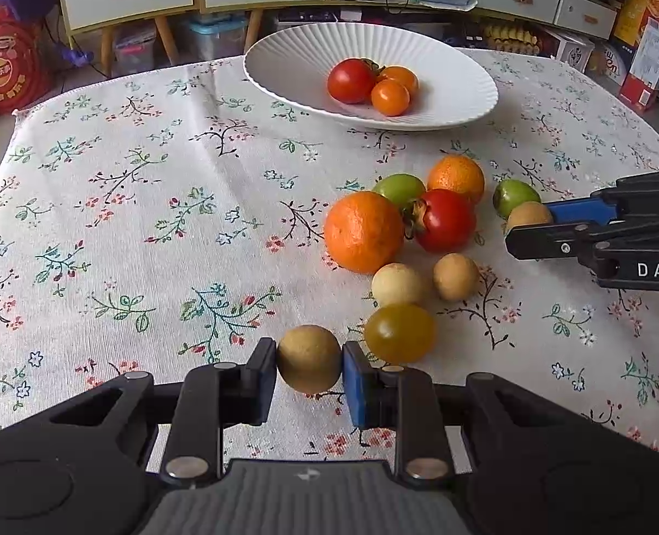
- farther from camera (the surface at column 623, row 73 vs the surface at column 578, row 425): The surface at column 623, row 73
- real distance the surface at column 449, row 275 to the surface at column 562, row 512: 15.6 cm
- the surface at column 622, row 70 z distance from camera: 145.8 cm
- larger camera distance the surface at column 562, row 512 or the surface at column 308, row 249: The surface at column 308, row 249
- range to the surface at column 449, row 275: 19.6 cm
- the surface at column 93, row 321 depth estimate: 17.9 cm
